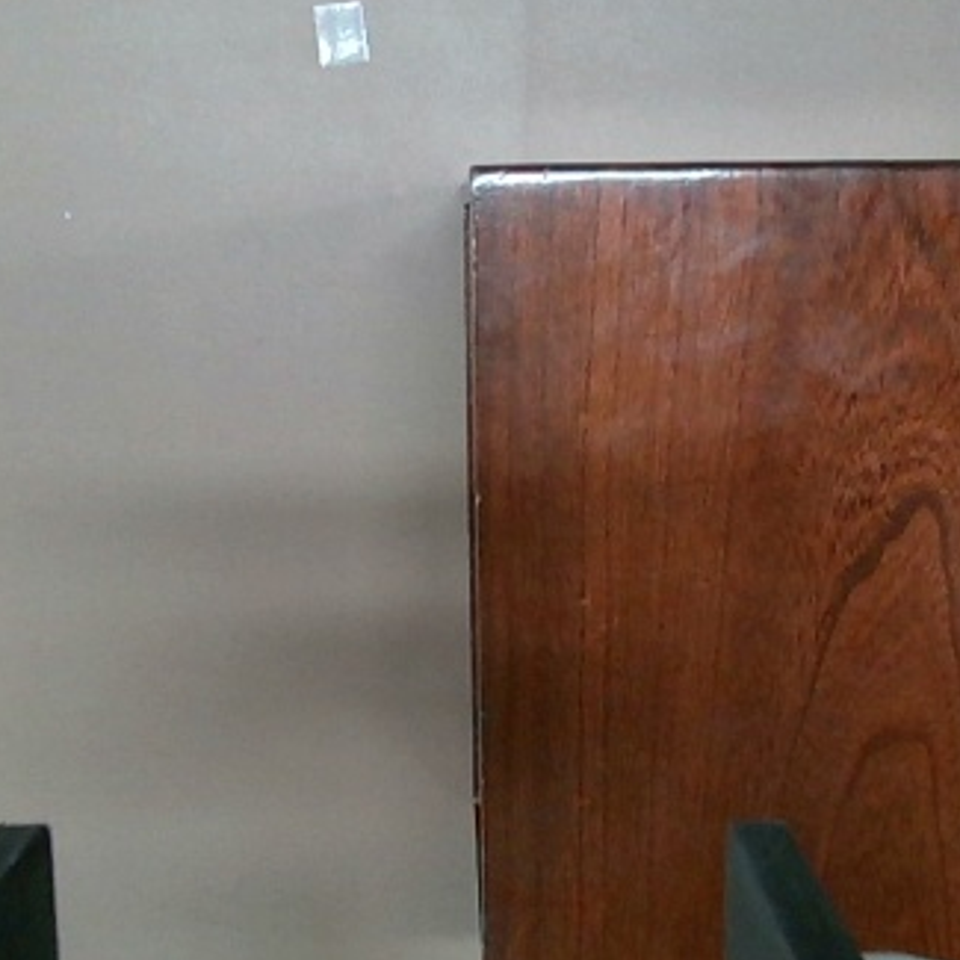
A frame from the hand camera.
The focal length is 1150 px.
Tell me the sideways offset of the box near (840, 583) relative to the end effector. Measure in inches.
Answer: Right 5.6 inches
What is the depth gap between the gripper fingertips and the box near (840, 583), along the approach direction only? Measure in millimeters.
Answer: 239 millimeters
